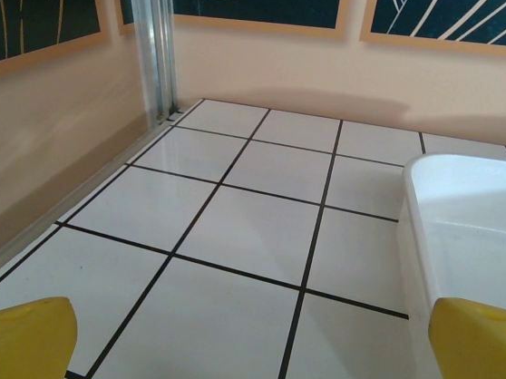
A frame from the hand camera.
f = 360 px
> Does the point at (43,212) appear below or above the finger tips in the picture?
The point at (43,212) appears above the finger tips in the picture.
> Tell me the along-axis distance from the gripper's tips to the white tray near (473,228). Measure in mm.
Around 181 millimetres forward.
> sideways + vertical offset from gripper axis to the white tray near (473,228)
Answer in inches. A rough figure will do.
The gripper should go 7 inches right and 4 inches down.
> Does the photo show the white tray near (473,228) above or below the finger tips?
In the photo, the white tray near (473,228) is above the finger tips.
